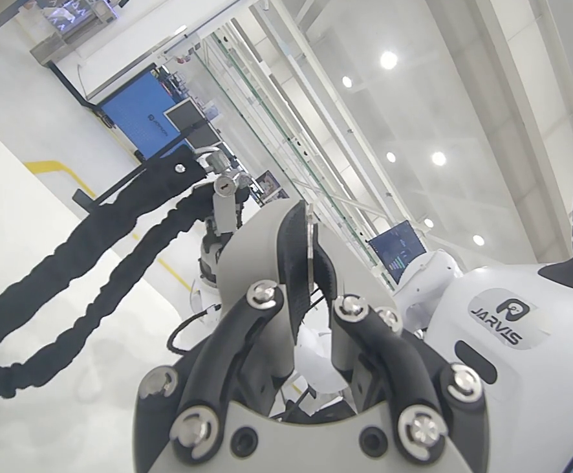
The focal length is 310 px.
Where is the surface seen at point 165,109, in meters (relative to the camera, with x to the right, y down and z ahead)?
(-1.588, -1.672, 4.062)

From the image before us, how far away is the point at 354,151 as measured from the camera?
608.4cm

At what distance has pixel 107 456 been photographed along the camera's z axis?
359mm

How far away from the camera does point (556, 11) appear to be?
8.572 ft

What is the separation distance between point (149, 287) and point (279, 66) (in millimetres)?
7062

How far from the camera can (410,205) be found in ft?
20.47

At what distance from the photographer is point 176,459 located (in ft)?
0.21

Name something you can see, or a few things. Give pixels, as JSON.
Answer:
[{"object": "key", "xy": [310, 238]}]

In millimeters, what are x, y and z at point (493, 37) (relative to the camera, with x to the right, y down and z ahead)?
(2219, -2138, 2973)

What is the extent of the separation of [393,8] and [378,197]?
3373 mm

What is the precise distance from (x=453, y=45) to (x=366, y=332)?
194.44 inches

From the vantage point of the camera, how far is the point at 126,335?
1.779 ft

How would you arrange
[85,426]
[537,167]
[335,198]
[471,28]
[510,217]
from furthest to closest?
[335,198] > [510,217] > [537,167] > [471,28] > [85,426]

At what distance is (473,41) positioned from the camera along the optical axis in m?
3.48

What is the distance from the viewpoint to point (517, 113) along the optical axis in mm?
3610

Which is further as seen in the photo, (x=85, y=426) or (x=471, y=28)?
(x=471, y=28)

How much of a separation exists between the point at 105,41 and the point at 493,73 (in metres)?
4.83

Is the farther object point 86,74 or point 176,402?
point 86,74
